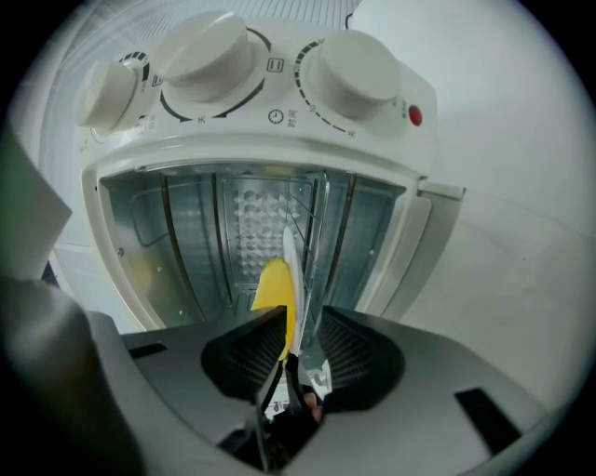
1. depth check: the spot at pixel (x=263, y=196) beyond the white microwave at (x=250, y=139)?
Yes
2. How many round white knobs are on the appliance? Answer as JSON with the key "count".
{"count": 3}
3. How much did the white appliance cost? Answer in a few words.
Can't tell from the photo
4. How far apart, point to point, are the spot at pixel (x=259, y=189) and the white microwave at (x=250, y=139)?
234mm
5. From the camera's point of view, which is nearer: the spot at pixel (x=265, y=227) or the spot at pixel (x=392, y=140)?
The spot at pixel (x=392, y=140)
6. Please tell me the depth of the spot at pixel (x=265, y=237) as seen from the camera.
333mm
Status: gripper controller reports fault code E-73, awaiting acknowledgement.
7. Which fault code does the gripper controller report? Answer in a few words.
E-73
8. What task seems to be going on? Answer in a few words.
Moving an item in or out of a toaster oven
